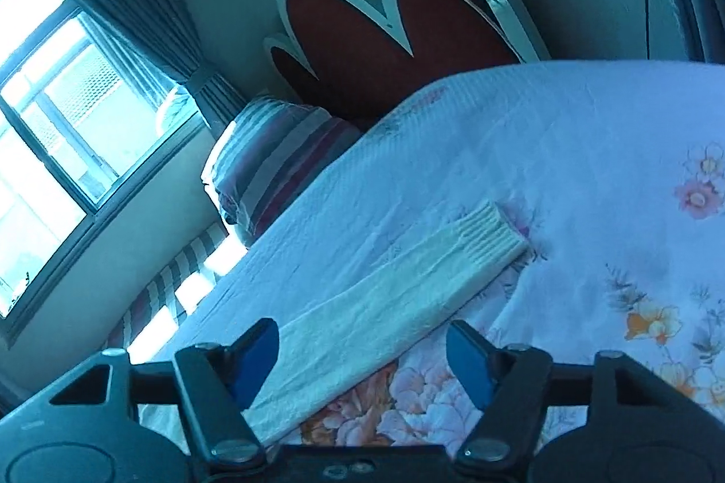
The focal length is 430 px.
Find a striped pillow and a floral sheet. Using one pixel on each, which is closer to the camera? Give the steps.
Striped pillow: pixel (274, 149), depth: about 128.4 cm
Floral sheet: pixel (668, 193), depth: about 20.1 cm
Comparison: 20.1 < 128.4
Closer: floral sheet
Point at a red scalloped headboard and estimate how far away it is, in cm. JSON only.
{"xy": [353, 54], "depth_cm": 125.9}
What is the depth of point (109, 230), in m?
1.75
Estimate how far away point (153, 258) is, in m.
1.86
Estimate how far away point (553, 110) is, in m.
0.33
